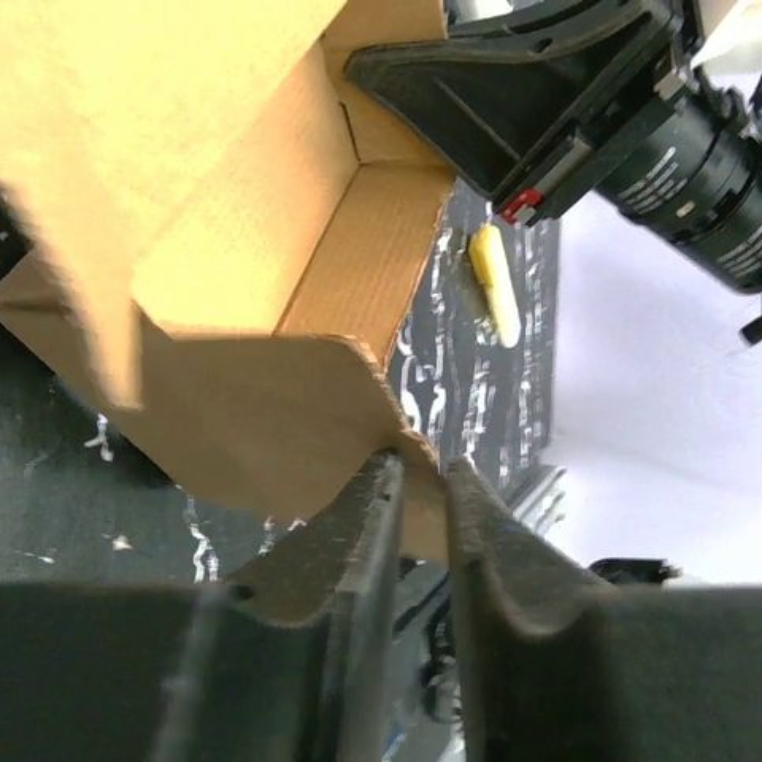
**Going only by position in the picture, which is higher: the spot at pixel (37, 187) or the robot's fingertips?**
the spot at pixel (37, 187)

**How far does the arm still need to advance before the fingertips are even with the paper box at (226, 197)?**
approximately 104 millimeters

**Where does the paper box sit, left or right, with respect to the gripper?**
left

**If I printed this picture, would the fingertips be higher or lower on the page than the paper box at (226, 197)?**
lower

